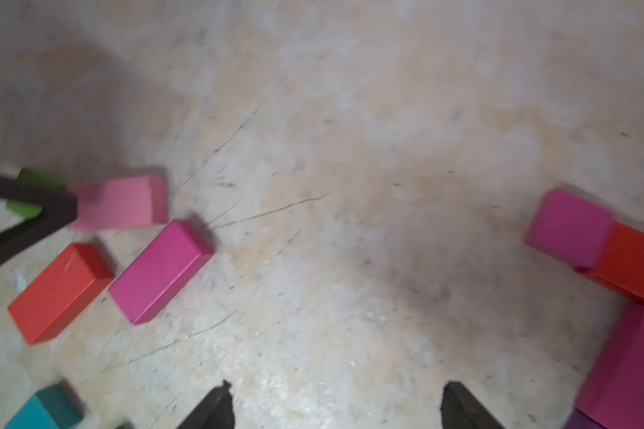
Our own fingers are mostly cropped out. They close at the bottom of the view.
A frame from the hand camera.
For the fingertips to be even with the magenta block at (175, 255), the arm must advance 10.2 cm.
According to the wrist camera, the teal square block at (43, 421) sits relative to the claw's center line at 9.5 cm down.
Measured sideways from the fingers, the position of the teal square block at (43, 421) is 18.1 cm to the left.
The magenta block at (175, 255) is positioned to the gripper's left.
